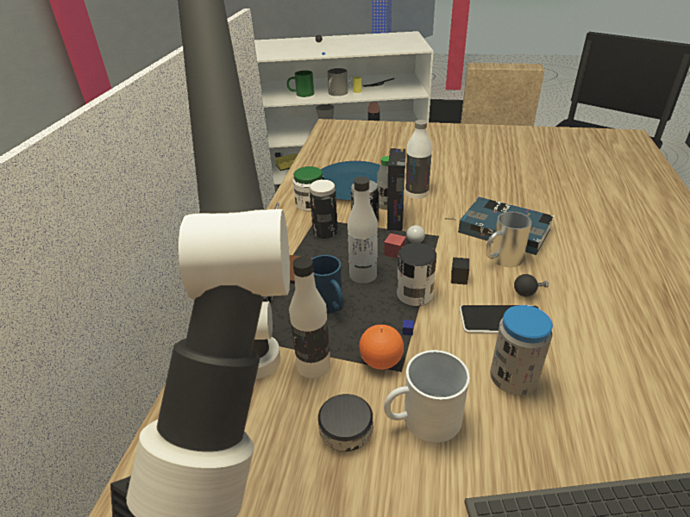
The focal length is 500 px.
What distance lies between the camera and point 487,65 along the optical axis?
2.197 meters

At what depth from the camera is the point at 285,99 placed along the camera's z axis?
2.048m

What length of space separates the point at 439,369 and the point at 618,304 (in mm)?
448

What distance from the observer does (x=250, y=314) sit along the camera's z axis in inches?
13.75

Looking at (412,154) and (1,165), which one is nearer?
(1,165)

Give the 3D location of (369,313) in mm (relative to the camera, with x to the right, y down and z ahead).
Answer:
(49, 109, 992)

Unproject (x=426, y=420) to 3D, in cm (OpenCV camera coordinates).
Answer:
(11.9, 23.8, 73.2)

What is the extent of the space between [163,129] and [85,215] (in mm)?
337

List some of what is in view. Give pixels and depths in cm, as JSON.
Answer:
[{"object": "block", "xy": [393, 245], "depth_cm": 111.5}, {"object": "ball", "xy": [415, 234], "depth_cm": 114.7}, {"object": "mug", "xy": [435, 383], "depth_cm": 80.9}]

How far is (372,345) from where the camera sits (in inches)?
33.01

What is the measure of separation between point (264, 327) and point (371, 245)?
308mm

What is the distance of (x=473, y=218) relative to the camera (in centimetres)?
119.1

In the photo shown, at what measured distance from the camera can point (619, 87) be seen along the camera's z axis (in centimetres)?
218.5

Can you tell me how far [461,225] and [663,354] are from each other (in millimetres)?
488

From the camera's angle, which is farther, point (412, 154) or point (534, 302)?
point (412, 154)

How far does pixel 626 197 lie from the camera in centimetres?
130.8

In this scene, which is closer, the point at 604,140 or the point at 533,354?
the point at 533,354

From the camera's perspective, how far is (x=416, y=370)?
0.778m
